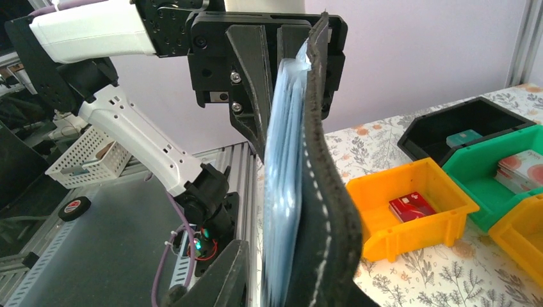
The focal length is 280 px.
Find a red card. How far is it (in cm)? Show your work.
Location: (412, 206)
Edge pixels: (394, 213), (427, 202)
Apparent size = sqrt((427 - 394)^2 + (213 - 202)^2) = 35 px
Real size: about 5.8 cm
Distance = focal length * real size / apparent size = 280 * 5.8 / 35 = 46.4 cm
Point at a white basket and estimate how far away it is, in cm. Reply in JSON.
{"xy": [88, 167], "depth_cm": 80.9}
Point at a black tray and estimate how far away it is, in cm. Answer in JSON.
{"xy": [441, 125], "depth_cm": 56.5}
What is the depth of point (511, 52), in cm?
66.7
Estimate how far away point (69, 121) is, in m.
1.187
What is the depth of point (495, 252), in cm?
39.0
